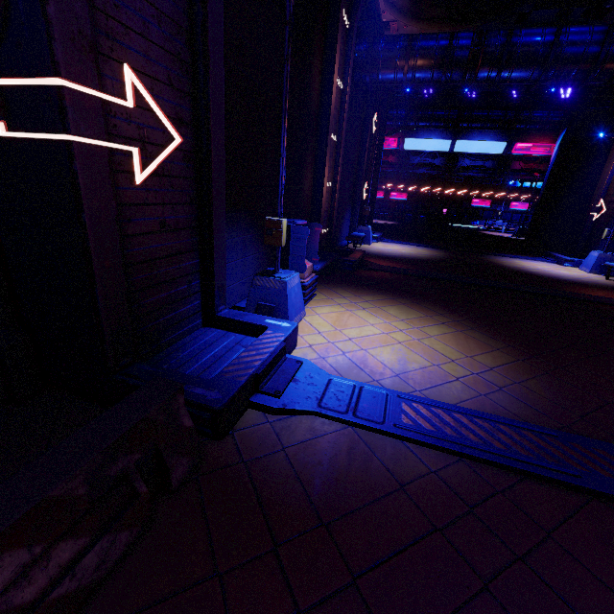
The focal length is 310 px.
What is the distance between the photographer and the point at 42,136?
9.04 feet

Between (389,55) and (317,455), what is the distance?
15.4 m

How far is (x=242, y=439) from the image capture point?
3.41m

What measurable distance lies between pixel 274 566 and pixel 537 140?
3853 cm

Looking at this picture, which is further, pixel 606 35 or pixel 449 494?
pixel 606 35

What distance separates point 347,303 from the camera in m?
7.96

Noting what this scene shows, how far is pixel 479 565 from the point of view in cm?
241

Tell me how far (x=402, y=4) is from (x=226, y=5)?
338 inches

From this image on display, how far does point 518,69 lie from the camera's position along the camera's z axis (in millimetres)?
11648

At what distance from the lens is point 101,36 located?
301cm

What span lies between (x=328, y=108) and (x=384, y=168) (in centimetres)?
2802

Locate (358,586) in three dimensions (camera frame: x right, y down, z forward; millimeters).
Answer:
(371, 2021, 2219)

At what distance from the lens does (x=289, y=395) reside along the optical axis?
4023 mm

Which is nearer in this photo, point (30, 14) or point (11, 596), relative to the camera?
point (11, 596)

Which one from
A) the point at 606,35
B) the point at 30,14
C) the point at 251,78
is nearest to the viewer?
the point at 30,14

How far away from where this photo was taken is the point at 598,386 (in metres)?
5.11

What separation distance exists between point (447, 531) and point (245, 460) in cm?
195

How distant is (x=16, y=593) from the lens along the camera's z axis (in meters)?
1.68

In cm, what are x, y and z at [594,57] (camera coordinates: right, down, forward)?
(1011, -880, 1080)

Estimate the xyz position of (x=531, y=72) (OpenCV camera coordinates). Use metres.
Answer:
(8.48, -8.88, 11.62)

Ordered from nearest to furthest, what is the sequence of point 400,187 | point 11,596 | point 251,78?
1. point 11,596
2. point 251,78
3. point 400,187

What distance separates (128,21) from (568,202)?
28.1 metres

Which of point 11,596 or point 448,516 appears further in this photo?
point 448,516
